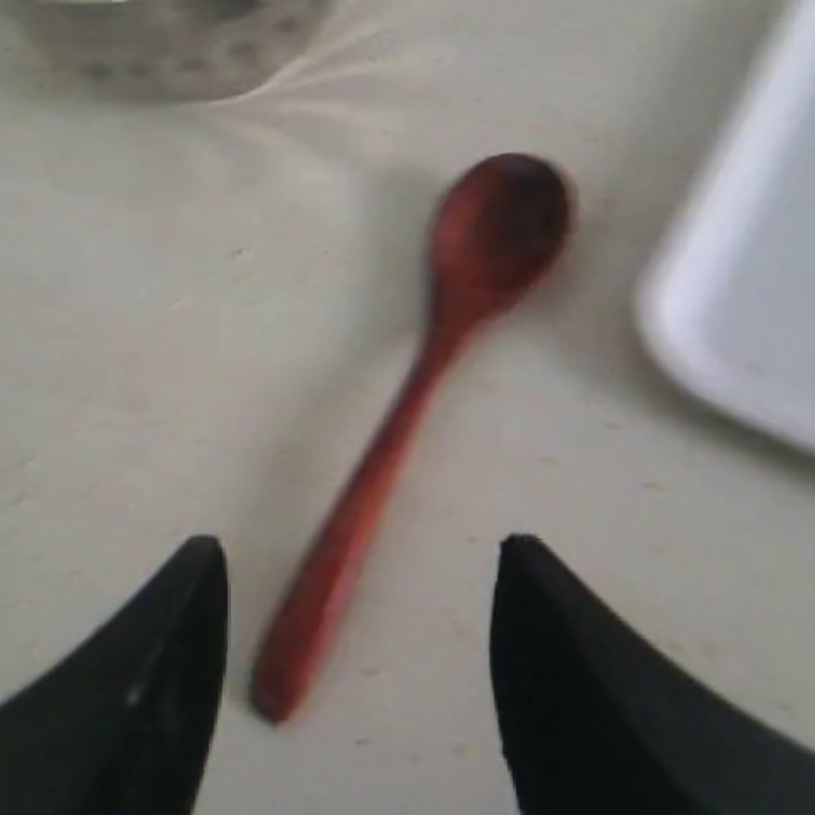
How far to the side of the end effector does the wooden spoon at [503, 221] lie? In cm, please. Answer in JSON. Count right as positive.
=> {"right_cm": 4.5}
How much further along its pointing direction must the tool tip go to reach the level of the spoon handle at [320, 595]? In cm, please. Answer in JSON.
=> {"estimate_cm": 7.4}
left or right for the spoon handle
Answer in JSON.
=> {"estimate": "left"}
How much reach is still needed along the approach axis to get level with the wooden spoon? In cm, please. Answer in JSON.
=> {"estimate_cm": 15.8}
